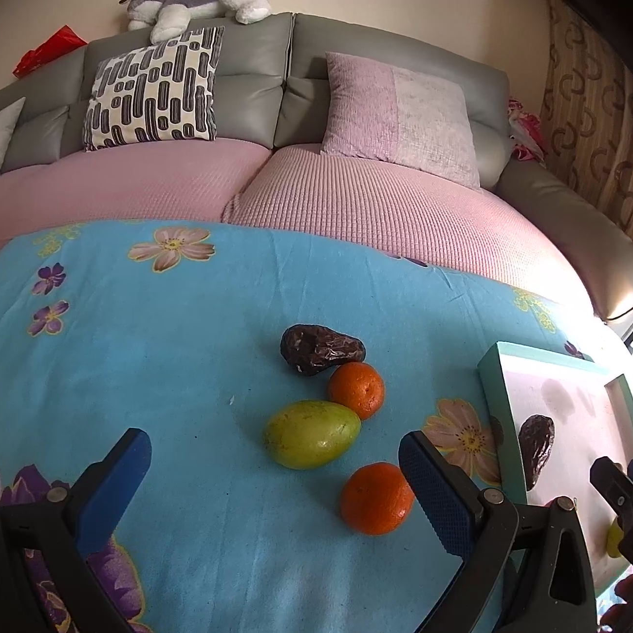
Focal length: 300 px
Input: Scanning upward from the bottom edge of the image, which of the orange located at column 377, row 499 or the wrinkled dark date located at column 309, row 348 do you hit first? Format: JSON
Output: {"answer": "the orange"}
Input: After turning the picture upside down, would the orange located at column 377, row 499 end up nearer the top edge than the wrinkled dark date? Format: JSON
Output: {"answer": "yes"}
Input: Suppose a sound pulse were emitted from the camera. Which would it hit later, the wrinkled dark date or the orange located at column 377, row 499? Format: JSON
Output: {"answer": "the wrinkled dark date"}
